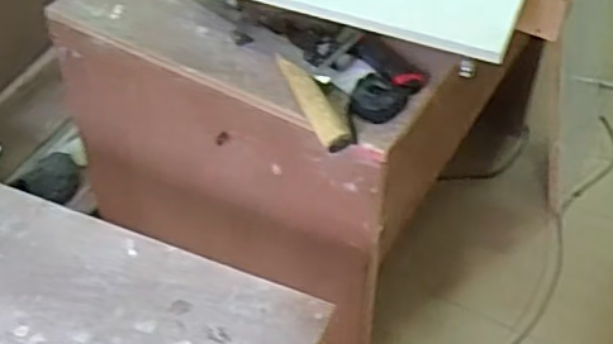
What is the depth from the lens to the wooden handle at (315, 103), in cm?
108.0
